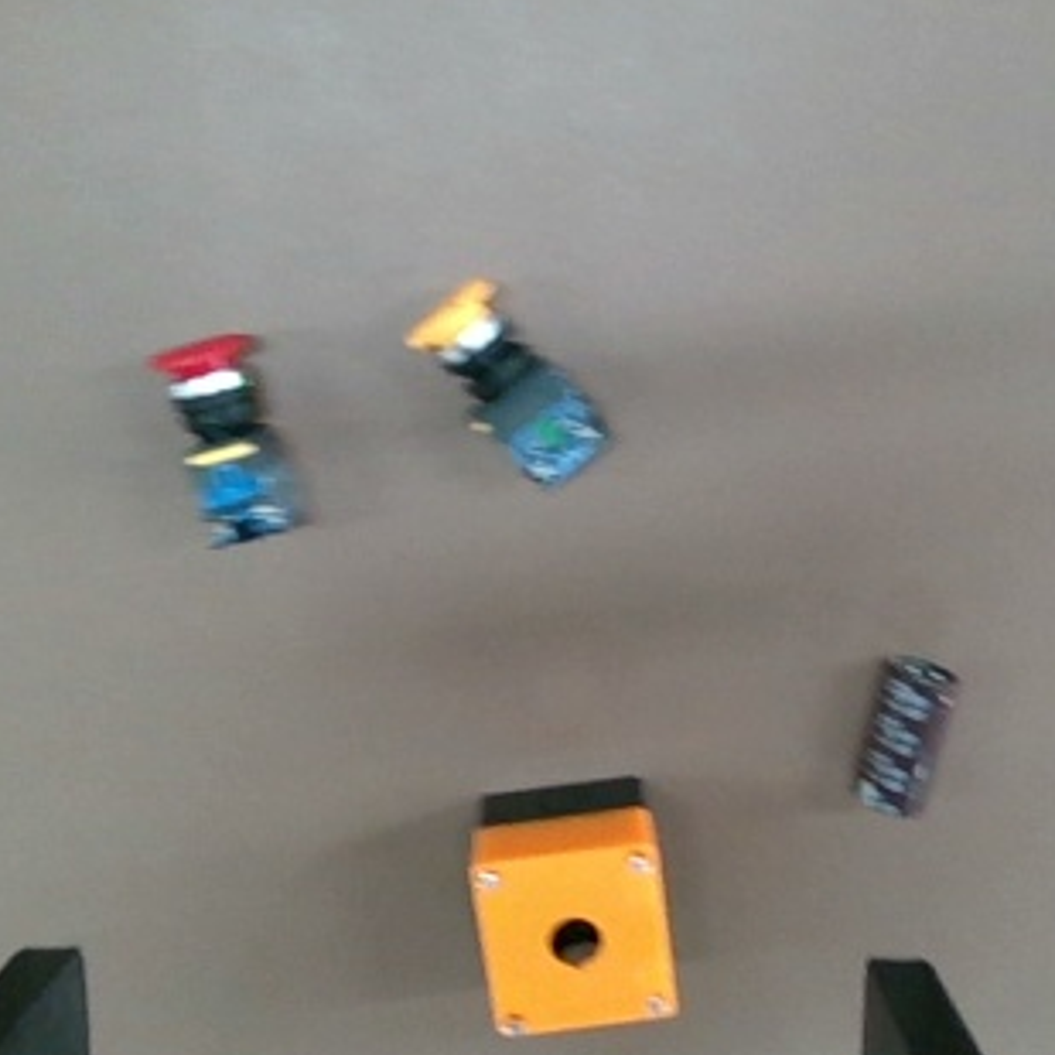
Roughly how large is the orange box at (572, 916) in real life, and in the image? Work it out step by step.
Physical span ~ 9.8 cm
Opposite edges: (556, 786), (586, 1026)
Span in pixels = sqrt((586 - 556)**2 + (1026 - 786)**2) = 242 px
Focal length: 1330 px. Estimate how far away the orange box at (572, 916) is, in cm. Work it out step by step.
Distance = focal length * physical span / span in pixels = 1330 * 9.8 / 242 = 53.9 cm
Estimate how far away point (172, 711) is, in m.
0.56
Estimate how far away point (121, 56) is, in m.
0.50
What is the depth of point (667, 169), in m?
0.51
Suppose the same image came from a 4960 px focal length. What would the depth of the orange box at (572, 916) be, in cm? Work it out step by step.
Distance = focal length * physical span / span in pixels = 4960 * 9.8 / 242 = 200.9 cm
